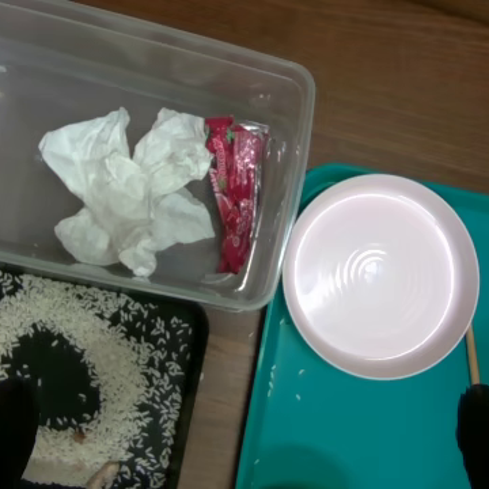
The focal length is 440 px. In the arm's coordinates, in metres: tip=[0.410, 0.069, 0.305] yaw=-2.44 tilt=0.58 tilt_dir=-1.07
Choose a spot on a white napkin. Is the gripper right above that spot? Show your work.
White napkin: pixel (141, 216)
Going straight down, the gripper lands at: (203, 322)
Error right in the picture ≈ -0.053 m
Error up in the picture ≈ 0.087 m
Picture right, in the arm's axes = (cos(yaw), sin(yaw)) = (cos(-2.44), sin(-2.44)) = (-0.764, -0.645)
Picture up, in the arm's axes = (-sin(yaw), cos(yaw)) = (0.645, -0.764)
Move = error right × picture right + error up × picture up = -0.053 × (-0.764, -0.645) + 0.087 × (0.645, -0.764) = (0.097, -0.032) m
Goal = tip + move = (0.410, 0.069) + (0.097, -0.032) = (0.507, 0.037) m
Length of the move = √(0.097² + (-0.032)²) = 0.102 m
Lined up (within 0.02 m)? 0.102 ≥ 0.02, so no
